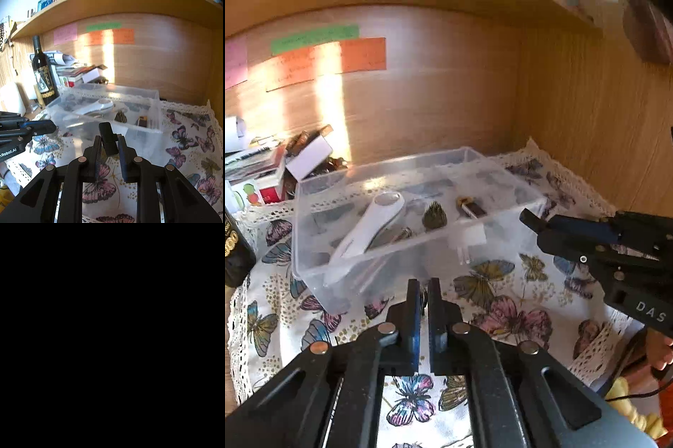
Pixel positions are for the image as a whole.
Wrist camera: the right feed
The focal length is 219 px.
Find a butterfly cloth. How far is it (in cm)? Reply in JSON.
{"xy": [496, 306], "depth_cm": 19.9}
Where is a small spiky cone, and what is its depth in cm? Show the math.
Location: (435, 216)
Opposite edges: (422, 223), (444, 211)
Size in the image = sqrt((444 - 422)^2 + (223 - 211)^2) = 25 px
Physical size: about 3.1 cm
Distance from the camera = focal length * physical size / size in the image = 219 * 3.1 / 25 = 27.2 cm
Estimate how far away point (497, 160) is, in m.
0.43
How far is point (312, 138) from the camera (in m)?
0.27
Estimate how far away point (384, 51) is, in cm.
27.0
